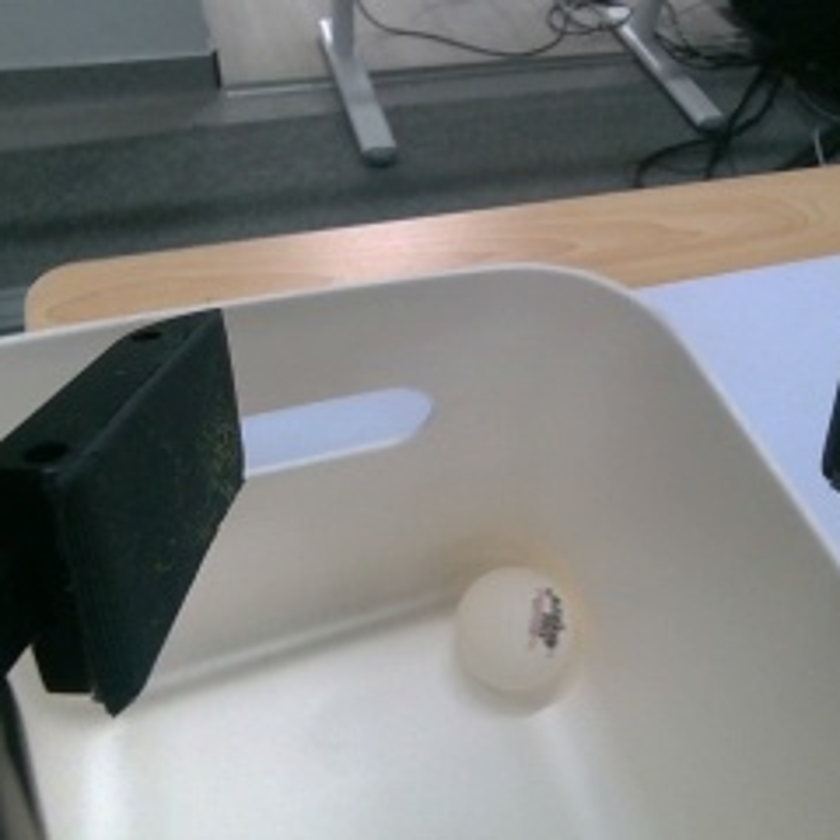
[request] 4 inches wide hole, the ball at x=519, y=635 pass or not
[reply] yes
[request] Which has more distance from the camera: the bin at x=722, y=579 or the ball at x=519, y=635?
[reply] the ball
